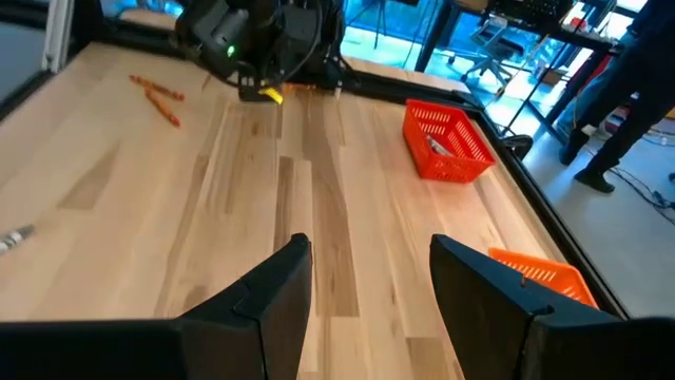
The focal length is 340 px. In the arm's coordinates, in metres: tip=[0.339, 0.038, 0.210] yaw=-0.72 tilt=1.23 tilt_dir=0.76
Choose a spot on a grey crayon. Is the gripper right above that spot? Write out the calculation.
Grey crayon: at (17, 235)
Spot straight below the gripper: below the picture
Error right in the picture ≈ -0.254 m
Error up in the picture ≈ 0.126 m
Picture right, in the arm's axes = (cos(yaw), sin(yaw)) = (cos(-0.72), sin(-0.72)) = (0.752, -0.659)
Picture up, in the arm's axes = (-sin(yaw), cos(yaw)) = (0.659, 0.752)
Move = error right × picture right + error up × picture up = -0.254 × (0.752, -0.659) + 0.126 × (0.659, 0.752) = (-0.108, 0.262) m
New position = tip + move = (0.339, 0.038) + (-0.108, 0.262) = (0.231, 0.300) m
Distance to move = √((-0.108)² + 0.262²) = 0.283 m
Lined up (within 0.02 m)? 0.283 ≥ 0.02, so no
